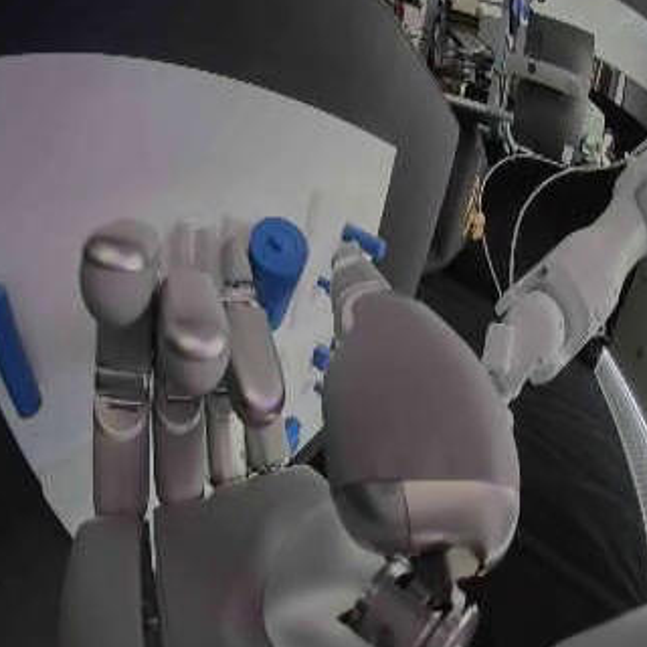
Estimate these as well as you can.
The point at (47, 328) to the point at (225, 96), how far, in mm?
129 mm.
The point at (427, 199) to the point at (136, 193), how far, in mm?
523 mm.
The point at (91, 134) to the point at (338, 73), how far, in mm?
180 mm.
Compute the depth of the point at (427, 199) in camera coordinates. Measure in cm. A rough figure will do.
50 cm.
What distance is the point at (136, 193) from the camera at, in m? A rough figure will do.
0.10 m.
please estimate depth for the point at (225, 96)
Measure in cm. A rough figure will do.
12 cm.
